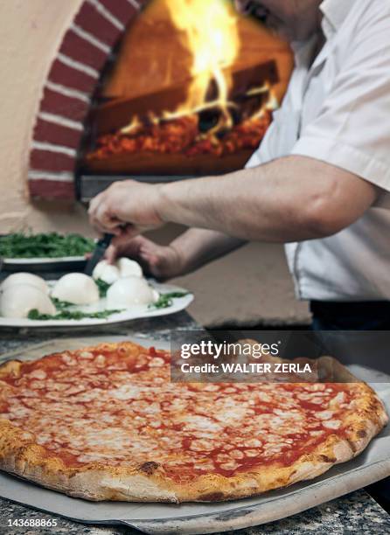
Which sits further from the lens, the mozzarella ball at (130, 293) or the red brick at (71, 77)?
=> the red brick
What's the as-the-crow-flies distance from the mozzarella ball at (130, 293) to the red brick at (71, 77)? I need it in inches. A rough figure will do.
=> 43 inches
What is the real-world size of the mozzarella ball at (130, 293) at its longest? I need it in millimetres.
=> 71 millimetres
